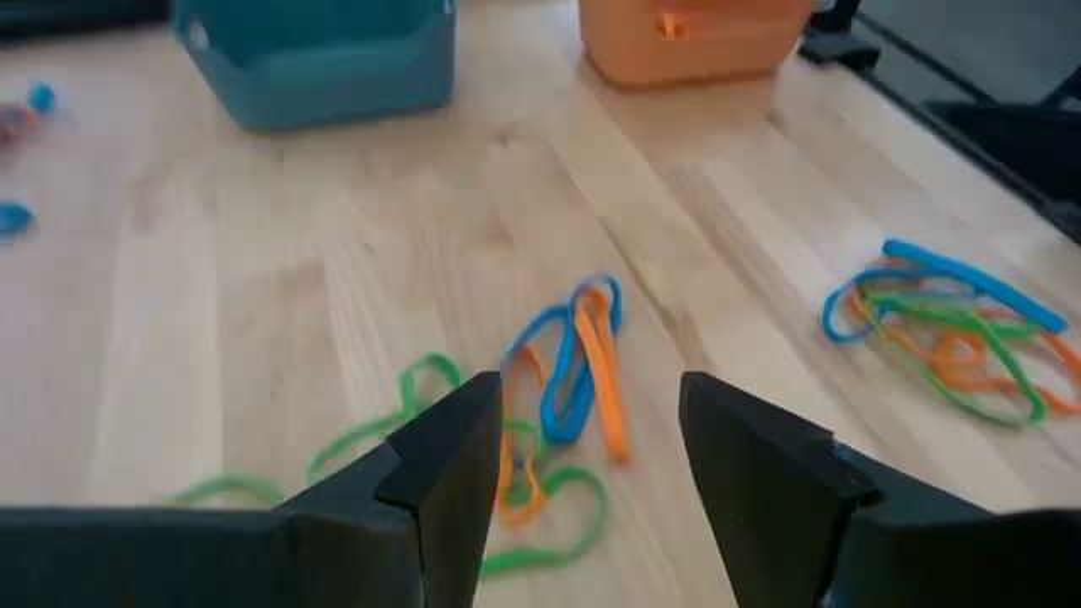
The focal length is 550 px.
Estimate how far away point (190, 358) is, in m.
0.232
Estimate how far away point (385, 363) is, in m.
0.233
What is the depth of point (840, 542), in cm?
6.0
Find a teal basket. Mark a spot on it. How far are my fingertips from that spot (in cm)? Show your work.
Where the fingertips would meet: at (595, 405), depth ≈ 11.0 cm
Teal basket: at (282, 78), depth ≈ 30.2 cm
Ahead = object depth - fingertip depth = 30.2 - 11.0 = 19.2 cm
Right of the fingertips ≈ -15.6 cm
Down from the fingertips ≈ -14.7 cm
Distance = sqrt(ahead^2 + right^2 + down^2) = sqrt(19.2^2 + (-15.6)^2 + (-14.7)^2) = 28.8 cm
